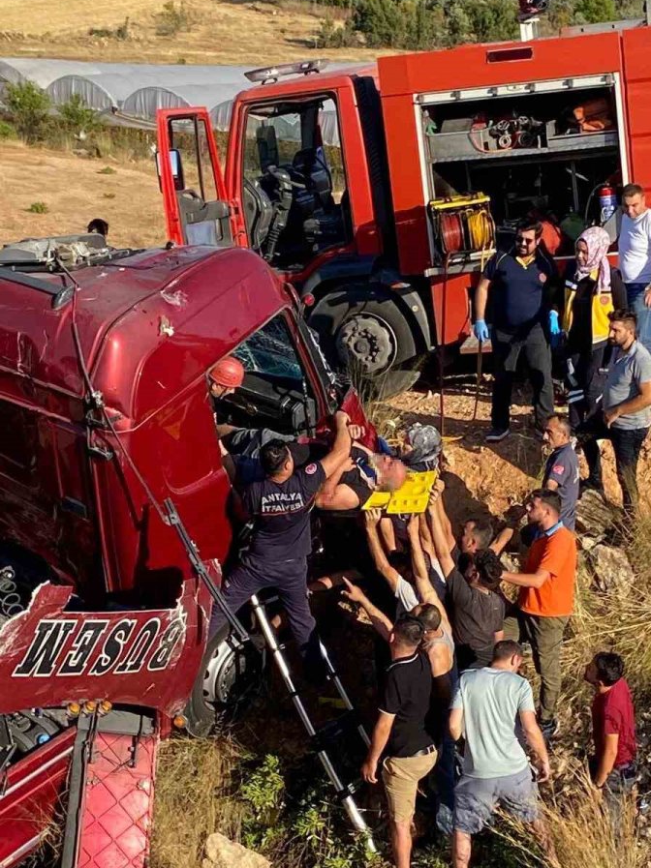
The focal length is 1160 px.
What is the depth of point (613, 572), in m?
6.945
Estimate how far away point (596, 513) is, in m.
7.293
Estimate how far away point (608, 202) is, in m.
8.242
